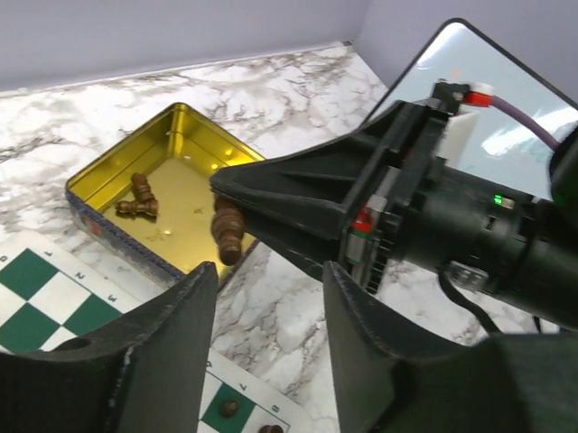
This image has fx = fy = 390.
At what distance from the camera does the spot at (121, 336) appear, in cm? Around 8 cm.
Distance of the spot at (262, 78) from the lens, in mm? The depth is 601 mm.
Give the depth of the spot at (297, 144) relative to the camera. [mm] That's 551 mm.
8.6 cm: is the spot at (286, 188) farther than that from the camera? yes
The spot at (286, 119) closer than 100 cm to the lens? yes
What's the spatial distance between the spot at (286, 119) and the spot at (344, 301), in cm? Somewhere around 50 cm.
